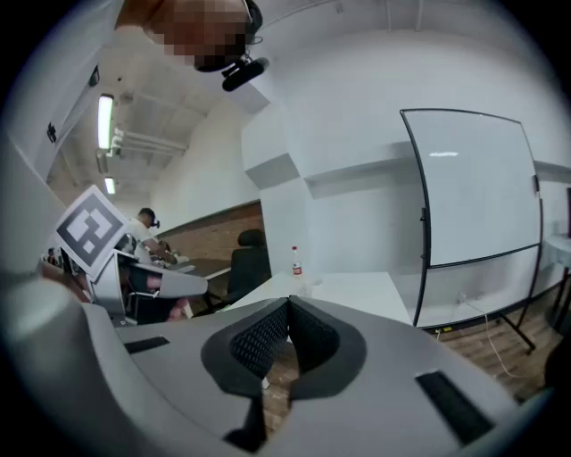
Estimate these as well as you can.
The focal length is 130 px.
- I wonder if point <257, 133> is further away from the camera than point <204, 137>. True or false?
- False.
- Does the camera see point <324, 247> at a greater distance than point <168, 248>? True or false?
- False.
- If you measured from the camera, would point <253, 336> or point <270, 201> be closer?
- Point <253, 336>.
- I'm wondering how far point <204, 137> is from point <270, 201>. (in mm)
- 1735mm.
- Using depth, how far is point <253, 336> from point <168, 248>, in mm?
- 3563mm.
